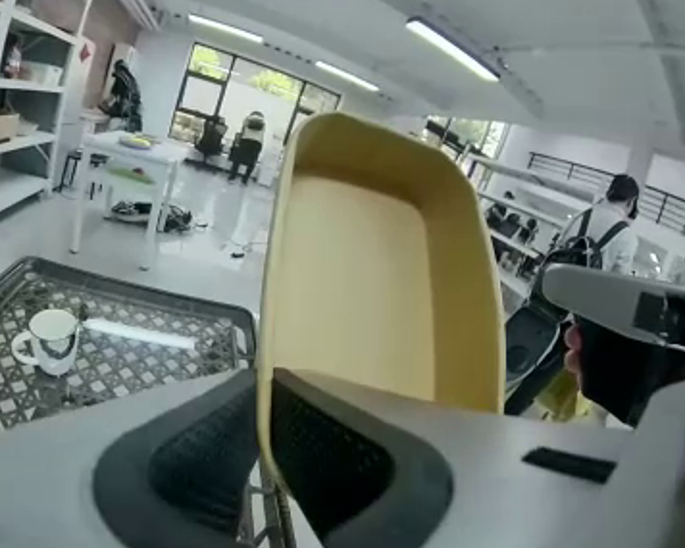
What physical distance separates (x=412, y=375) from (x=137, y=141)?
6.332ft

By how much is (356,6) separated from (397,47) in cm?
94.3

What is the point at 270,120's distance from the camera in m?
4.597

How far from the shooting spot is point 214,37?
355.1cm

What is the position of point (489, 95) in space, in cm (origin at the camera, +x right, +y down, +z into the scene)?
(226.9, -244.9, 372.5)

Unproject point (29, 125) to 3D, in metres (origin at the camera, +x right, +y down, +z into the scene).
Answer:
(-2.184, -1.027, 1.117)

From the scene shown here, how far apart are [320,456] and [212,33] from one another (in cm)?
567.6

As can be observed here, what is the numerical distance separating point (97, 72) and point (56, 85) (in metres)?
2.442

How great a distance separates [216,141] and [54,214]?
363.0cm

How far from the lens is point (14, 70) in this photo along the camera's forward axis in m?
0.746

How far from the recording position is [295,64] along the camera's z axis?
420.5 centimetres

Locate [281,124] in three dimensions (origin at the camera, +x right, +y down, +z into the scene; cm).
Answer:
(-99.0, -269.4, 469.2)

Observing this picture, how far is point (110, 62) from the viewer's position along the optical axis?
2845 millimetres

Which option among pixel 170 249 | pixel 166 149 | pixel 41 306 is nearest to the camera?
pixel 41 306

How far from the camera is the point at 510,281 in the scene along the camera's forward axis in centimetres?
334.6

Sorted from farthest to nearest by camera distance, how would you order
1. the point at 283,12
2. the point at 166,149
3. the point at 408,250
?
the point at 283,12 > the point at 166,149 > the point at 408,250

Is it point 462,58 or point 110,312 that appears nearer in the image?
point 110,312

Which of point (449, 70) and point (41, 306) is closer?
point (41, 306)

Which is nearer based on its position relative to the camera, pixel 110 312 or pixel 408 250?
pixel 408 250

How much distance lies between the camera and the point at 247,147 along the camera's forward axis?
15.304 feet

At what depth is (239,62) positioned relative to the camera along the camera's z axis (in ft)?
12.879

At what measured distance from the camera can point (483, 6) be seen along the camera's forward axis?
1923mm

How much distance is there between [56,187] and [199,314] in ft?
9.076
